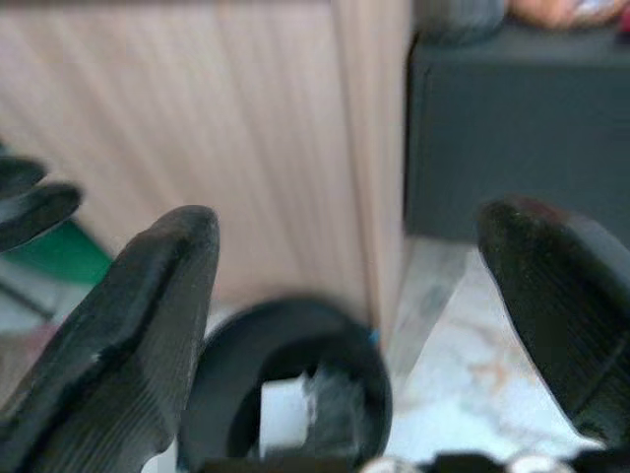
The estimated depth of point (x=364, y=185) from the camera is 404 millimetres.
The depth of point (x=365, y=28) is 295 millimetres.
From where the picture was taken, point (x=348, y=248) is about 501 millimetres away.
